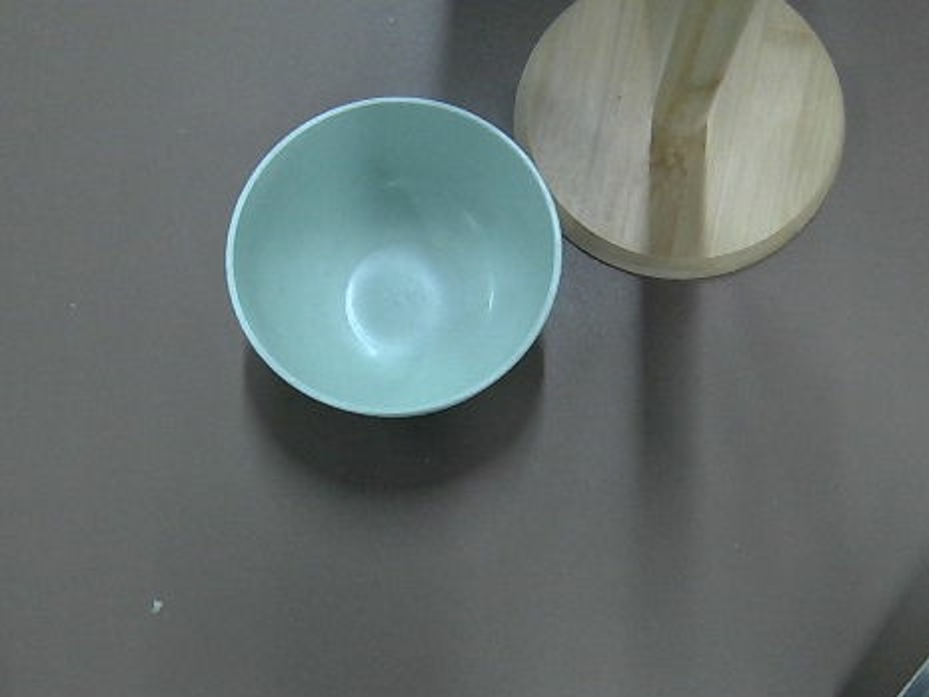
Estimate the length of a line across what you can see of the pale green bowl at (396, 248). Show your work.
Actual span ≈ 13.3 cm
Opposite edges: (226, 256), (560, 256)
Apparent span = 560 - 226 = 334 px
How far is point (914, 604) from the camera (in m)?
0.393
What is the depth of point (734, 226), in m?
0.413
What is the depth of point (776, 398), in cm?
40.9
